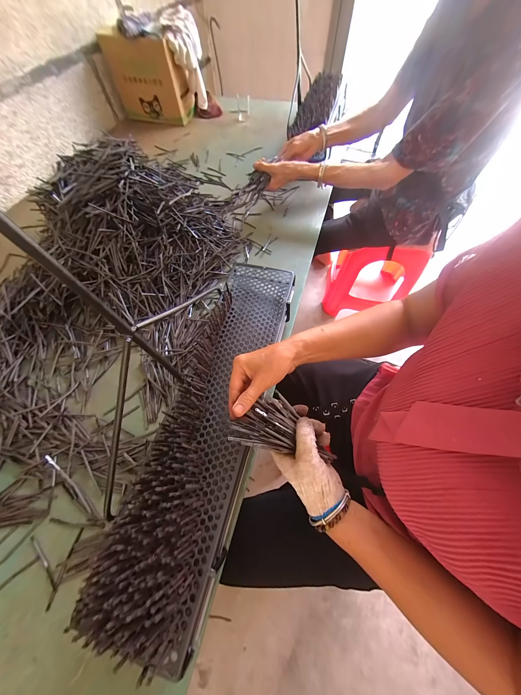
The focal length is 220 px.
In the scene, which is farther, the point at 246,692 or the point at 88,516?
the point at 246,692

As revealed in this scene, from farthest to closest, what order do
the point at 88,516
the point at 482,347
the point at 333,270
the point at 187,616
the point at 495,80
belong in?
1. the point at 333,270
2. the point at 495,80
3. the point at 88,516
4. the point at 187,616
5. the point at 482,347

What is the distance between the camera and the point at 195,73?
0.969 m

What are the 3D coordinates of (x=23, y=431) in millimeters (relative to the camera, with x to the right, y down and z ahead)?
(-464, 164, 439)

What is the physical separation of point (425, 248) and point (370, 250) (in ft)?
0.619

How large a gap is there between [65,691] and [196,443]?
34.1 centimetres

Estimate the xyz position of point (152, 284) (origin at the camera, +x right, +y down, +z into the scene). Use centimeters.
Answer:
(-26.0, -15.3, 54.3)

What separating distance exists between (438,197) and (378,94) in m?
0.855

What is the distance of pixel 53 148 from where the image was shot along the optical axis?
35.18 inches

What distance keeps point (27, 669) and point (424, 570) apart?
53.8cm

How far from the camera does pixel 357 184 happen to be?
0.632m

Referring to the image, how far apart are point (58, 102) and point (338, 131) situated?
1088 mm

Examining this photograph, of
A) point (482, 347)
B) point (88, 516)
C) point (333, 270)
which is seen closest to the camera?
point (482, 347)

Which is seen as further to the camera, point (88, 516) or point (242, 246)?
point (242, 246)

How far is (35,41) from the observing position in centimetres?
76.3

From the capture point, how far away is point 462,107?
467mm

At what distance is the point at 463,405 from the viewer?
21.9 centimetres

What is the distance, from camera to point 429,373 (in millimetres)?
247

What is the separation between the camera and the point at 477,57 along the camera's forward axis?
0.424 meters

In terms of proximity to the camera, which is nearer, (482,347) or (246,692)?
(482,347)

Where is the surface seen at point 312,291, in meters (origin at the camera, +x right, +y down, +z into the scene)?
(0.318, -0.346, 1.372)

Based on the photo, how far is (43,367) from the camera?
1.678ft

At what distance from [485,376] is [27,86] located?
1.526m
